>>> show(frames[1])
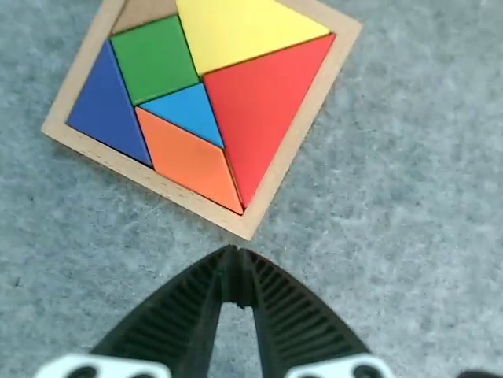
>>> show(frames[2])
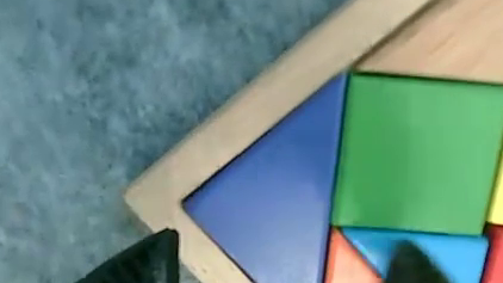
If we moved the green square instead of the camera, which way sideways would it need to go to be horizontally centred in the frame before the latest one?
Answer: right
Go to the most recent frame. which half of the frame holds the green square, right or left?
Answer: right
